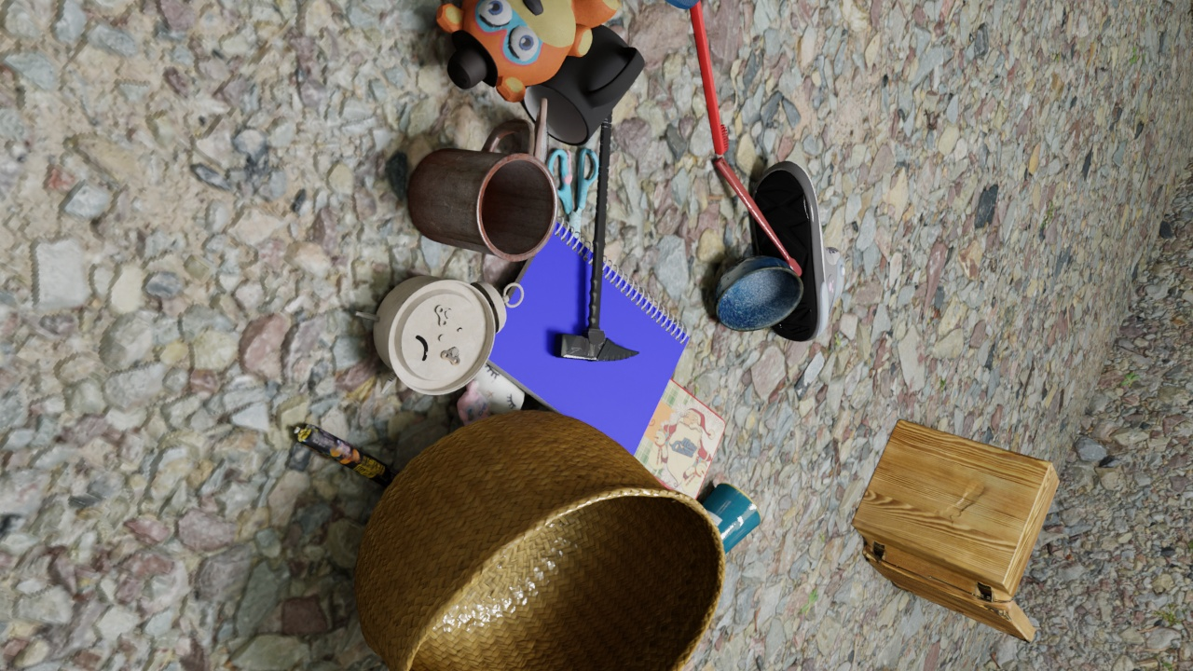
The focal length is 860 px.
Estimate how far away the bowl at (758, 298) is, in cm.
110.2
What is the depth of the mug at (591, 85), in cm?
80.2
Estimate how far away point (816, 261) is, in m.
1.129
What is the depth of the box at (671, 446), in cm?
95.8
